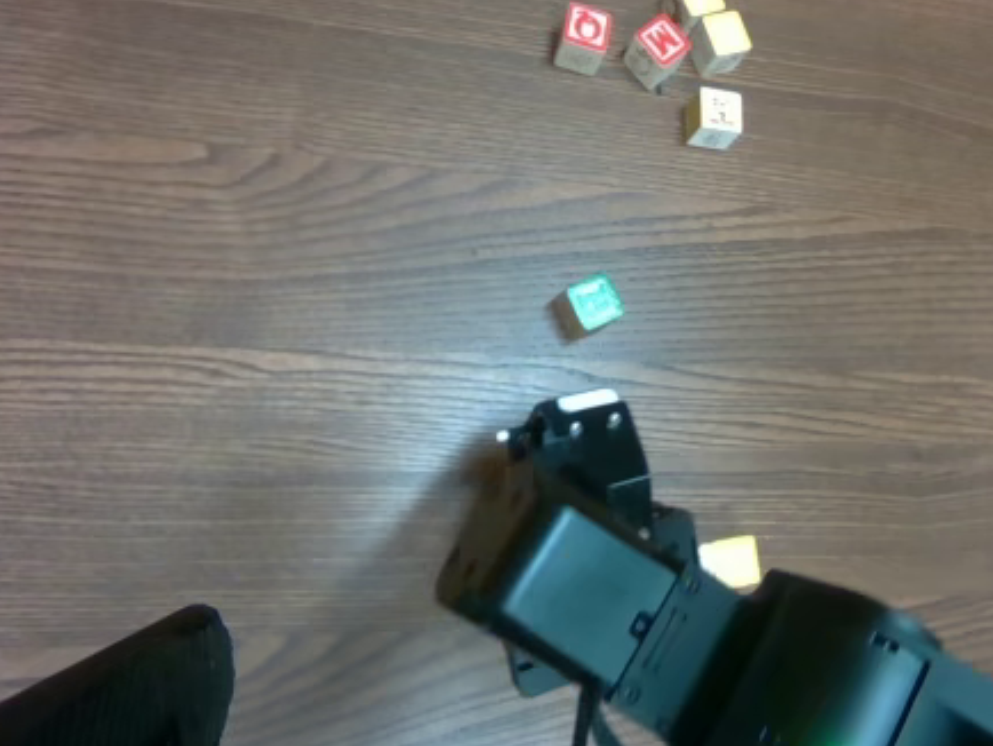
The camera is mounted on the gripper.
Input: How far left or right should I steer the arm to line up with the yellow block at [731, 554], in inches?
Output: 3 in right, roughly.
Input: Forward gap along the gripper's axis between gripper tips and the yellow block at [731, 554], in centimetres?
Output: Something like 30 cm.
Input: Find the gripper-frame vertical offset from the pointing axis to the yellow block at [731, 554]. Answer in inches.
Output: It's 9 in down.
